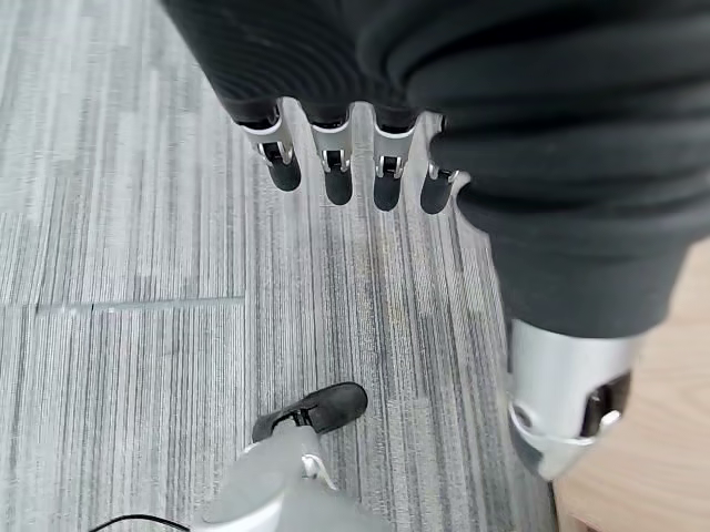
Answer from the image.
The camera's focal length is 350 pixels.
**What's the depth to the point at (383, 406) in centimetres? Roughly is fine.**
59

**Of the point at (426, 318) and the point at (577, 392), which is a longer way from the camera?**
point at (426, 318)

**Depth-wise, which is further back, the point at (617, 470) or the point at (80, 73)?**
point at (80, 73)

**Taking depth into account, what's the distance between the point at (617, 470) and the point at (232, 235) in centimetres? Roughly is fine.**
69

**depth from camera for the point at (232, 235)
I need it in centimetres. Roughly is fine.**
61

